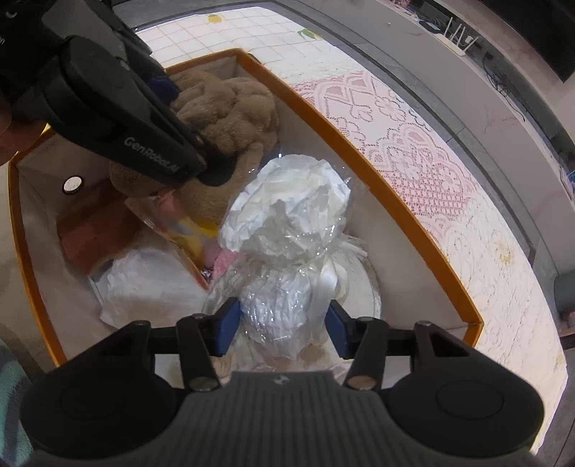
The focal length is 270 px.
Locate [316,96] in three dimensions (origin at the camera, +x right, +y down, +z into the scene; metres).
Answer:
(0.047, -0.214, 0.354)

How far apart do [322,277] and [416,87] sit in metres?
1.536

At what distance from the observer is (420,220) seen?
0.313 m

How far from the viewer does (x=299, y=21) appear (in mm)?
1235

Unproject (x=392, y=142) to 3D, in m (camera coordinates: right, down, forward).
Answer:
(0.159, -0.147, 0.355)

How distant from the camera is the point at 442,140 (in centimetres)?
39.0

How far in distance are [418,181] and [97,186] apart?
387 millimetres

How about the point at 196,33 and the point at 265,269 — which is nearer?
the point at 265,269

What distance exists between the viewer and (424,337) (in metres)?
0.075

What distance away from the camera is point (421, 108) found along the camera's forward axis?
3.609 feet

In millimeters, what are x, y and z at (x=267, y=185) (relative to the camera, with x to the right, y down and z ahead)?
(-8, -26, 124)

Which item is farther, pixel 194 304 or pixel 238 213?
pixel 194 304

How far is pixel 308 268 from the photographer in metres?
0.125

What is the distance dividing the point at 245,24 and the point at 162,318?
555mm

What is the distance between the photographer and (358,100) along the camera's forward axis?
1.230 ft

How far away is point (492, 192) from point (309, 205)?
1.362 metres

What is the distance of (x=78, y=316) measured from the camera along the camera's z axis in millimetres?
191

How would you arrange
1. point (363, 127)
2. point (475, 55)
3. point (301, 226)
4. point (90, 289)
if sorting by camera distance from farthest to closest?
1. point (475, 55)
2. point (363, 127)
3. point (90, 289)
4. point (301, 226)

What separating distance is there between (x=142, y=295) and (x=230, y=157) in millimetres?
130

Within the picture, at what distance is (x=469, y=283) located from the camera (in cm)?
29.9

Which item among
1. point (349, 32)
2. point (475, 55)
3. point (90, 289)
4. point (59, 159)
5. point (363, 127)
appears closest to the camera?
point (59, 159)

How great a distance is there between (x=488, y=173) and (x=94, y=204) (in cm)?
152.8

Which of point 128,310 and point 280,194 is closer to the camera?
point 280,194
